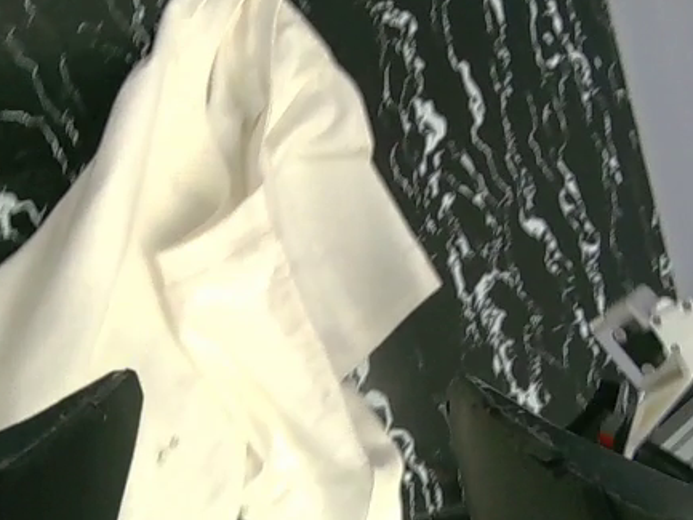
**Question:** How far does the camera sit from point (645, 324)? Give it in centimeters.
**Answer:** 28.1 centimetres

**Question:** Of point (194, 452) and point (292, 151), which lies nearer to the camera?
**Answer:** point (194, 452)

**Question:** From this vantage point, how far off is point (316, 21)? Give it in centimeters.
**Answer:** 44.8 centimetres

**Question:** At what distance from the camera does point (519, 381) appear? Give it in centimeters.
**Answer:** 54.4 centimetres

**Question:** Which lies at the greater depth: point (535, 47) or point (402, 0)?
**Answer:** point (535, 47)

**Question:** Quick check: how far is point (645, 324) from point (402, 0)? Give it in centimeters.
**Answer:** 32.0 centimetres

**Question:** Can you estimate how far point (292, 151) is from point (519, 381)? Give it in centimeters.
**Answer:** 28.3 centimetres

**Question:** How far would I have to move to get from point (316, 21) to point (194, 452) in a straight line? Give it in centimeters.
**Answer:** 30.2 centimetres

